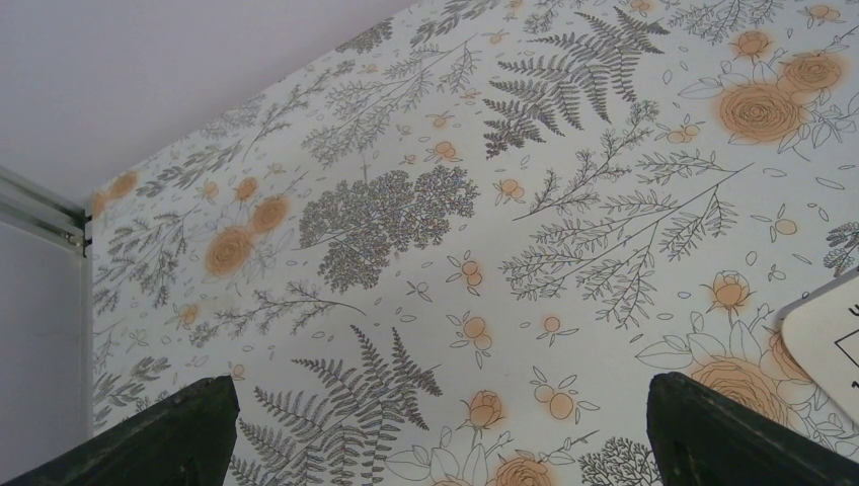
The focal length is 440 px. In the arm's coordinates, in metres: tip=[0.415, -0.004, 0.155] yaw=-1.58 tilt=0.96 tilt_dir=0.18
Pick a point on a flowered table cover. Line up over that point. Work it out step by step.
Flowered table cover: pixel (511, 217)
Spot straight below the gripper: (517, 443)
Offset right in the image ≈ 0.009 m
Offset up in the image ≈ 0.129 m
Image right, in the arm's axes = (cos(yaw), sin(yaw)) = (cos(-1.58), sin(-1.58)) = (-0.009, -1.000)
Image up, in the arm's axes = (-sin(yaw), cos(yaw)) = (1.000, -0.009)
Move = offset right * image right + offset up * image up = 0.009 * (-0.009, -1.000) + 0.129 * (1.000, -0.009) = (0.129, -0.010) m
New position = tip + move = (0.415, -0.004) + (0.129, -0.010) = (0.544, -0.014) m
Distance to move = sqrt(0.129^2 + (-0.010)^2) = 0.129 m
Lined up before the move (within 0.02 m)? 0.129 >= 0.02, so no
